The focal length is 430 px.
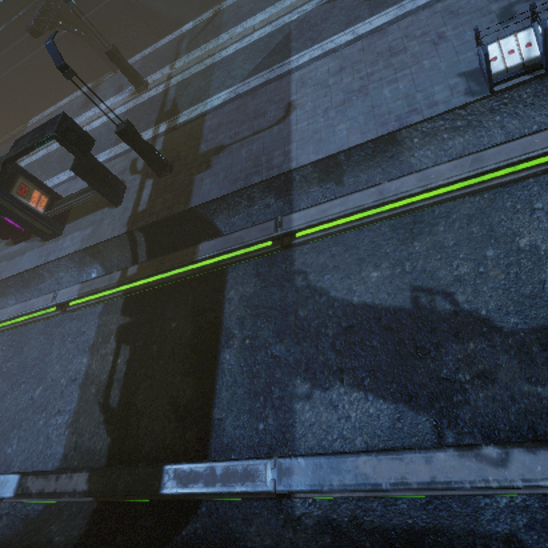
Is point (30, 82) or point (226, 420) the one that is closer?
point (226, 420)

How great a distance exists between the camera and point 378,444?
29.8 ft

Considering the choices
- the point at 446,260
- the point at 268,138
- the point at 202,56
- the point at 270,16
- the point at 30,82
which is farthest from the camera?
the point at 30,82

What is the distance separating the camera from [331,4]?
16.7 metres

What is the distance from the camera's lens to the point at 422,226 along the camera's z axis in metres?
11.1

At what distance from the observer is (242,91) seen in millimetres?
16815

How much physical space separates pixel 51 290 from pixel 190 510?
11981 mm

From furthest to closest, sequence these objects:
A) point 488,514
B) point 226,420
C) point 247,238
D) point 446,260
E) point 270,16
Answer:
point 270,16 → point 247,238 → point 226,420 → point 446,260 → point 488,514

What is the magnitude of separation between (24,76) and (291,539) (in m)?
29.8

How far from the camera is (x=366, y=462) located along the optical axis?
27.3 ft

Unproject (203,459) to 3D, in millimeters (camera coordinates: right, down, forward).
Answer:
(-1793, 4657, 10877)

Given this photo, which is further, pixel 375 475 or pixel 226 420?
pixel 226 420

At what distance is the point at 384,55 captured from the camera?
533 inches

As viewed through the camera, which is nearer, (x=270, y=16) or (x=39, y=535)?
(x=39, y=535)

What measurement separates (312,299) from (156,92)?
49.5ft

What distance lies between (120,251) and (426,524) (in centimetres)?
1329

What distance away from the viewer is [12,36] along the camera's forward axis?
24.1 m

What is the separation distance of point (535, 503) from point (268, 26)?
19137mm

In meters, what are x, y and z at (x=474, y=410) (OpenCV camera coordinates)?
(3.91, 2.65, 8.54)

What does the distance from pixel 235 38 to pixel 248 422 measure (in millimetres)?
17136

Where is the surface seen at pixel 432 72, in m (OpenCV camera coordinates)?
(4.51, -5.76, 12.09)

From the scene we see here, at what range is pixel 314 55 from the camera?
1555 cm

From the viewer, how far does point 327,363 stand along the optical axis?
10513 mm
